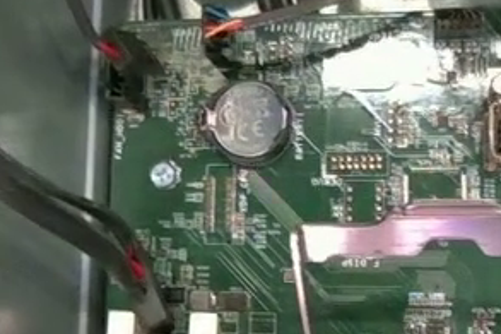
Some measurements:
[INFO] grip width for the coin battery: 0.9 inches
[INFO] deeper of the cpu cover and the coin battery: the coin battery
